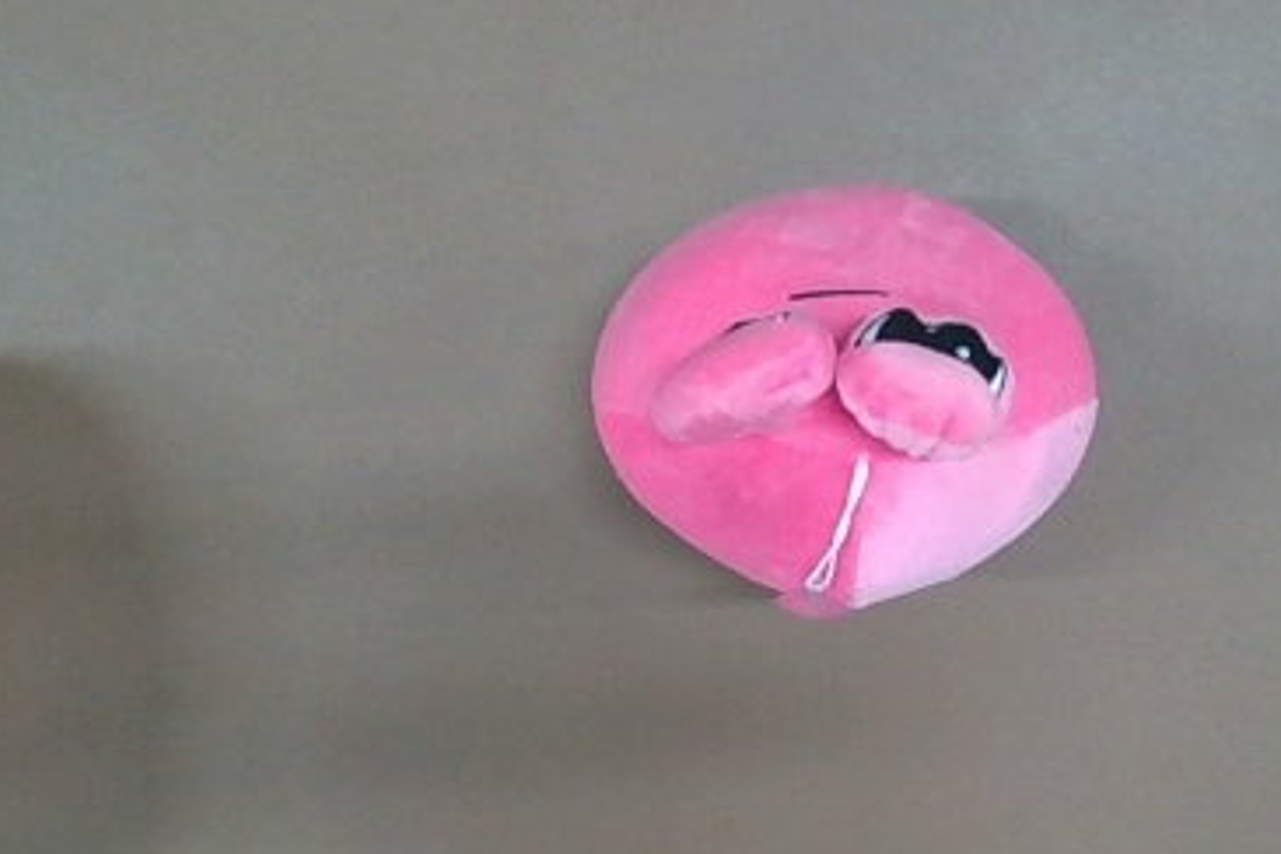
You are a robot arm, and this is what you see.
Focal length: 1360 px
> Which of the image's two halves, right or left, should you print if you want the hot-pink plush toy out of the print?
left
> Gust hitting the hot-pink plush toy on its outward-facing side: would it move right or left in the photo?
left
